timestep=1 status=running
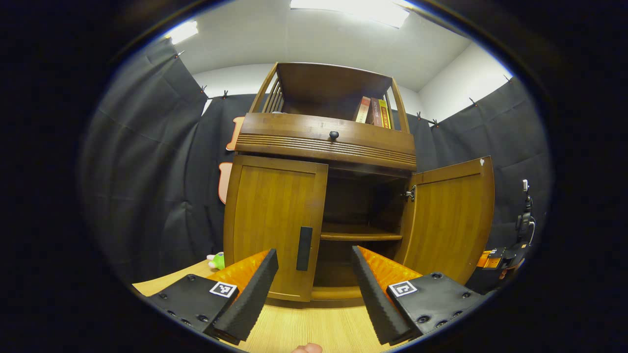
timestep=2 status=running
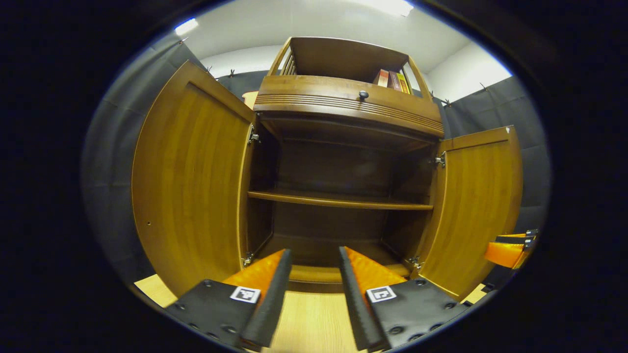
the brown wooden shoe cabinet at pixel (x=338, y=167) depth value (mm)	726
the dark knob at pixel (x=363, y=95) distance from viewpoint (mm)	349
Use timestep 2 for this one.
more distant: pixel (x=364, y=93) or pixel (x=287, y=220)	pixel (x=287, y=220)
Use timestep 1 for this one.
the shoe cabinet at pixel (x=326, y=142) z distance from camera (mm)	445
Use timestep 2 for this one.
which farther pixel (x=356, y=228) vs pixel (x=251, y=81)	pixel (x=251, y=81)
